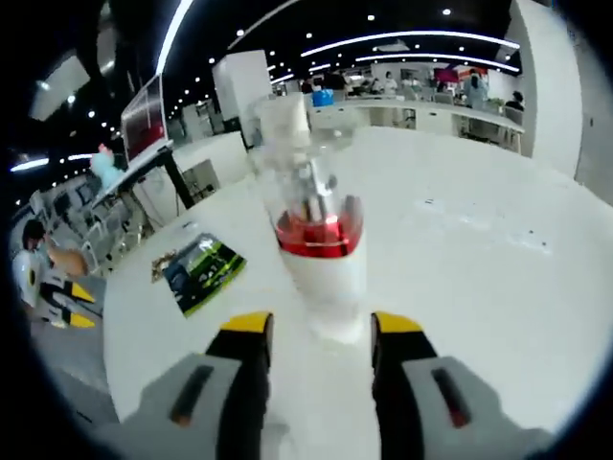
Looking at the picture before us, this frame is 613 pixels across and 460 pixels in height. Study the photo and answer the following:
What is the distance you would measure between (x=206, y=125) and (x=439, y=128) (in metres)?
5.589

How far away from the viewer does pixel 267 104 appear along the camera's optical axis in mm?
141

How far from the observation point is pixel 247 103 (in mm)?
3618

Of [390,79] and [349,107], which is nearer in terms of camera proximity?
[349,107]

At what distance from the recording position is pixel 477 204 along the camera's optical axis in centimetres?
27.0

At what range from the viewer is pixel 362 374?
12.8 cm

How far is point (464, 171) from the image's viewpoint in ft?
1.223

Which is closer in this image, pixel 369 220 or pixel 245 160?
pixel 369 220

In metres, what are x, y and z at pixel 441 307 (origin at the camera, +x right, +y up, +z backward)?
(0.119, -0.081, -0.159)

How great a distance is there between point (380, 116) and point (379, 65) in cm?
320.3

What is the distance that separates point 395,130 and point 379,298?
75.4cm

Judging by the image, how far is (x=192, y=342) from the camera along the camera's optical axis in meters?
0.163

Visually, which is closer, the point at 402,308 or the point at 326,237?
the point at 326,237

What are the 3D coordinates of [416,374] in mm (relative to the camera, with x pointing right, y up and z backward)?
(35, -54, -51)

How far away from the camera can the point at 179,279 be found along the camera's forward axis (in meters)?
0.241

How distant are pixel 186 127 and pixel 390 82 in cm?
573.1

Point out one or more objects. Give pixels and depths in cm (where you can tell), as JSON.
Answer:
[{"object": "white tube", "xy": [284, 120], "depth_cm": 13.7}, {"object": "pump bottle", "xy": [321, 254]}]

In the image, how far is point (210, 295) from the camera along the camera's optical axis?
0.213 m
